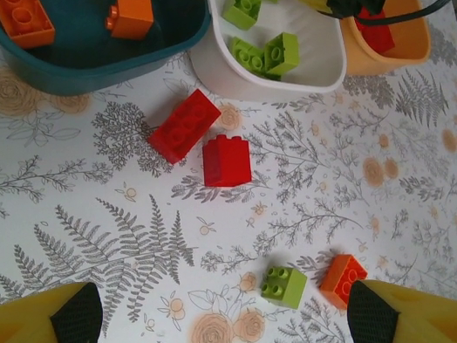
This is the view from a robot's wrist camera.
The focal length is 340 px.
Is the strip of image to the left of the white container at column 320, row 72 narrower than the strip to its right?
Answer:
No.
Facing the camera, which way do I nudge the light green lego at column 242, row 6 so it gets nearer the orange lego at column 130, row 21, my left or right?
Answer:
Right.
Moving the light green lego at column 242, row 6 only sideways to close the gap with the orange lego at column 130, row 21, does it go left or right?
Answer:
Left.
